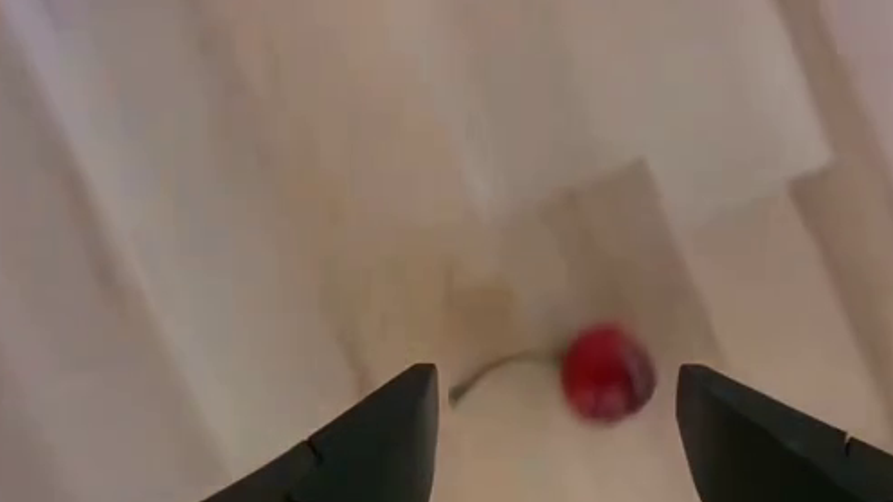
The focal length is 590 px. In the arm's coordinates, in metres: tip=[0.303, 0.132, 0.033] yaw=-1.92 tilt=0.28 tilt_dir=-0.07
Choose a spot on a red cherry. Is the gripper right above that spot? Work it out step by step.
Red cherry: at (609, 373)
Going straight down, the gripper lands at: (573, 356)
Gap right in the image ≈ 0.009 m
Gap up in the image ≈ -0.003 m
Image right, in the arm's axes = (cos(yaw), sin(yaw)) = (cos(-1.92), sin(-1.92)) = (-0.342, -0.940)
Image up, in the arm's axes = (-sin(yaw), cos(yaw)) = (0.940, -0.342)
Move = gap right × image right + gap up × image up = 0.009 × (-0.342, -0.940) + (-0.003) × (0.940, -0.342) = (-0.006, -0.007) m
New position = tip + move = (0.303, 0.132) + (-0.006, -0.007) = (0.297, 0.125) m
Distance to move = √((-0.006)² + (-0.007)²) = 0.009 m
Lined up (within 0.02 m)? 0.009 < 0.02, so yes
